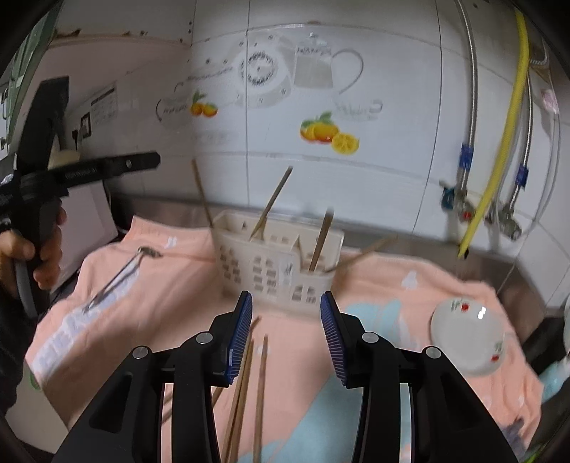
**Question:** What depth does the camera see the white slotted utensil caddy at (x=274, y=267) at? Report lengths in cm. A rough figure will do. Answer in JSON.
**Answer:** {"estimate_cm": 30}

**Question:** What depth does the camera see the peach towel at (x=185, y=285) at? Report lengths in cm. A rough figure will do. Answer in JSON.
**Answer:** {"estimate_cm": 40}

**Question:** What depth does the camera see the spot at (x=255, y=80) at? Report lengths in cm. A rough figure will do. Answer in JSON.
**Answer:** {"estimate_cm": 30}

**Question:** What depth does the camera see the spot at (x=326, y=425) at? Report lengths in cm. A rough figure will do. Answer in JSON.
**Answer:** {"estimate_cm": 20}

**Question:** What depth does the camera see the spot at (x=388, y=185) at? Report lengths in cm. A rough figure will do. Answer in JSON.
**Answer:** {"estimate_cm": 34}

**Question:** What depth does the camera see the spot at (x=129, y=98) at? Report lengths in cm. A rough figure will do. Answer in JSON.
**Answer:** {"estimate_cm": 36}

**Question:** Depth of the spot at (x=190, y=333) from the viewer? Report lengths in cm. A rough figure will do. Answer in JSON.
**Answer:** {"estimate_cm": 31}

